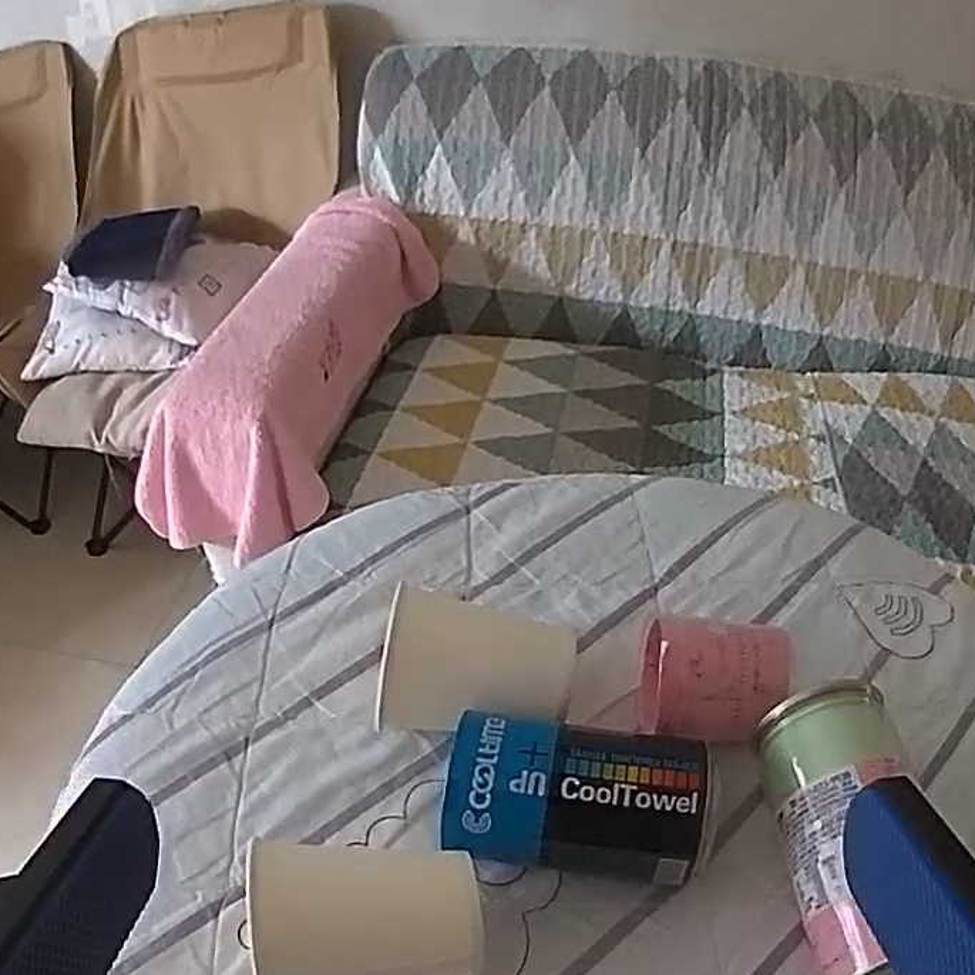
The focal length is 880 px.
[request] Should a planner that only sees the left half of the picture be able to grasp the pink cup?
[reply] No.
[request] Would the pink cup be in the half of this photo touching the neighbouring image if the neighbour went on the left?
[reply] No.
